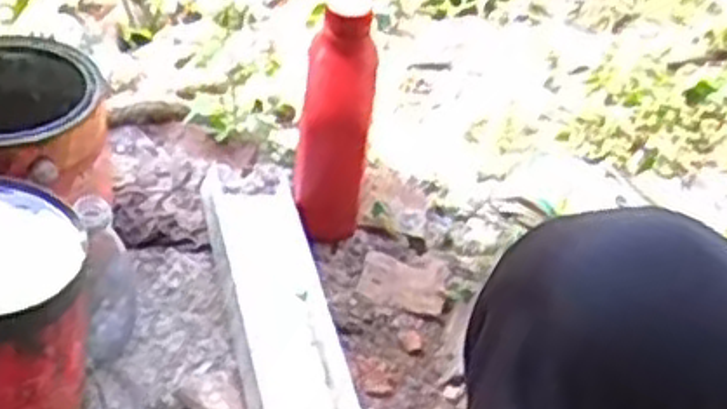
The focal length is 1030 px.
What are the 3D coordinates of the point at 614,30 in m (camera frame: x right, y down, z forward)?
(0.292, -0.202, 1.240)

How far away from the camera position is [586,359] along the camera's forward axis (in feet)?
1.214

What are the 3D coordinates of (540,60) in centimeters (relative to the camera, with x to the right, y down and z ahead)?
(19.9, -16.3, 119.7)

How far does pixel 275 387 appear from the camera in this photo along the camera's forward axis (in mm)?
871

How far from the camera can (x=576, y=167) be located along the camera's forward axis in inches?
42.49

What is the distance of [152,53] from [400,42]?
13.14 inches

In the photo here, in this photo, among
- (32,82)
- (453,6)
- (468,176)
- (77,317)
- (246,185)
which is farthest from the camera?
(453,6)

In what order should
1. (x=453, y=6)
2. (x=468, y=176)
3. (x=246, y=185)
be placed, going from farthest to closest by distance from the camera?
(x=453, y=6)
(x=468, y=176)
(x=246, y=185)

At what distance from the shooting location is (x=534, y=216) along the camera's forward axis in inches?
40.81

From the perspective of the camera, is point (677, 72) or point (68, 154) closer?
point (68, 154)

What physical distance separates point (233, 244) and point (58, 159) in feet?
0.833

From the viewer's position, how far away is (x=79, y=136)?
0.743 meters

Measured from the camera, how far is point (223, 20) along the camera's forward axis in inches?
53.99

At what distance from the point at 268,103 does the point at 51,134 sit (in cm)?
45.6

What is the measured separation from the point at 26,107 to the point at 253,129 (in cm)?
27.5

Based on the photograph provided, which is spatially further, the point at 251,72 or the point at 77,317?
the point at 251,72

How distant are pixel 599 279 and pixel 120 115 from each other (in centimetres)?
69.9

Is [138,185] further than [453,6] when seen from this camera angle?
No

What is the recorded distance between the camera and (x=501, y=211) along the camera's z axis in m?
1.047

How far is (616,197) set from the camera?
1.066 meters

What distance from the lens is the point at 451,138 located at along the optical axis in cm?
114.2

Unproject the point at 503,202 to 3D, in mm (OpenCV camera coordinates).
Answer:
(141, -1, 1057)

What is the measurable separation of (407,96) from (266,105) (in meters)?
0.165
